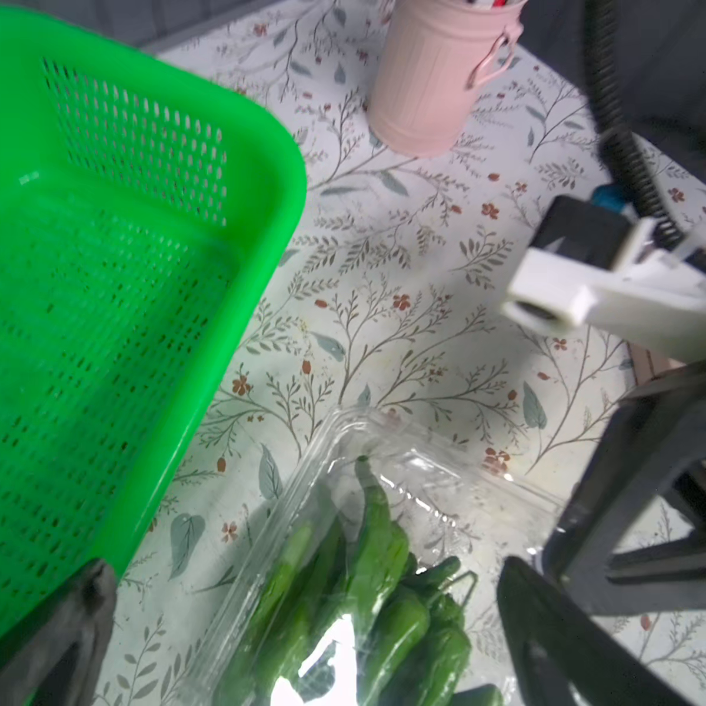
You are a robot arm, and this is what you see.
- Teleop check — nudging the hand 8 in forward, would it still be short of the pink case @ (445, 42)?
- Yes.
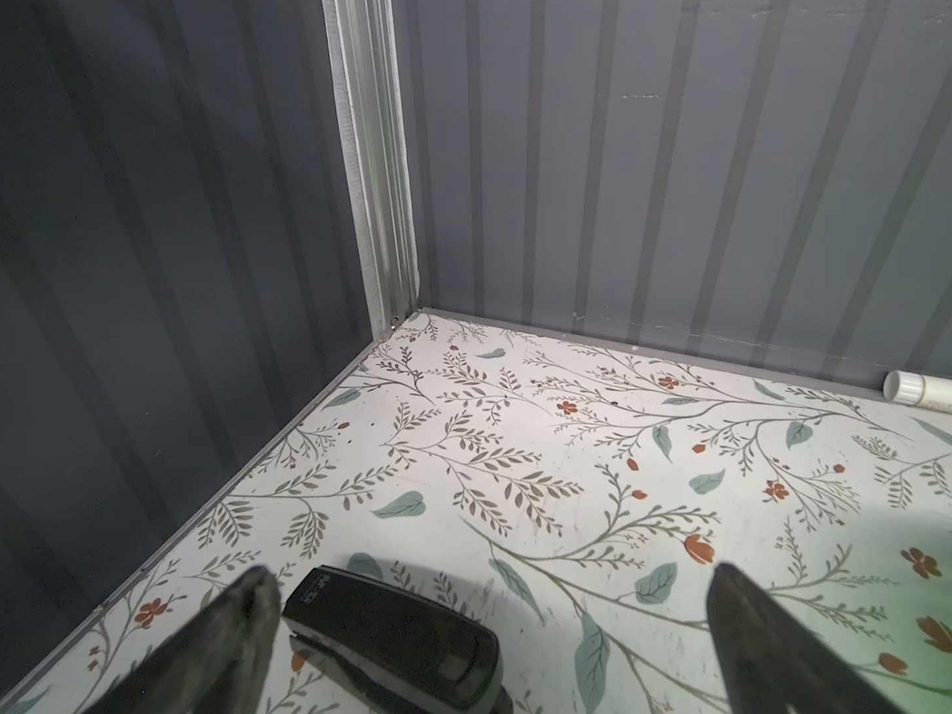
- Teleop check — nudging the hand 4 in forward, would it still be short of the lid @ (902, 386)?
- Yes.
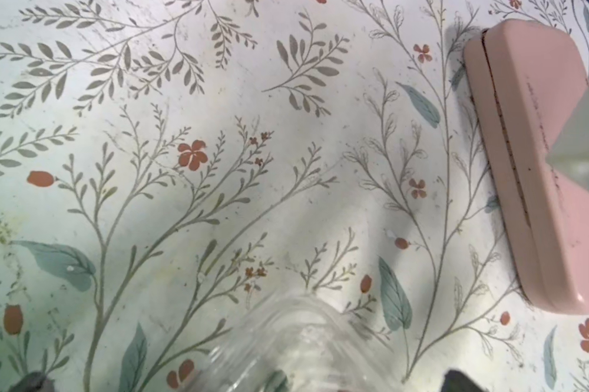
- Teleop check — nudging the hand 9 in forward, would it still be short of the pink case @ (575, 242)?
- No.
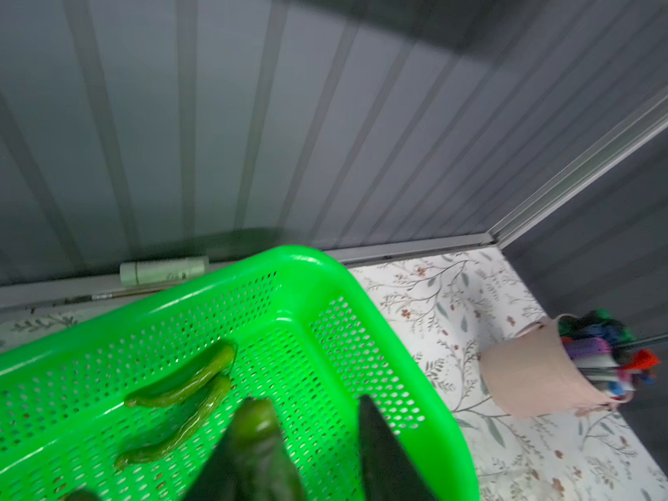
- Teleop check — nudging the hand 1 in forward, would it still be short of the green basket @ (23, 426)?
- Yes.
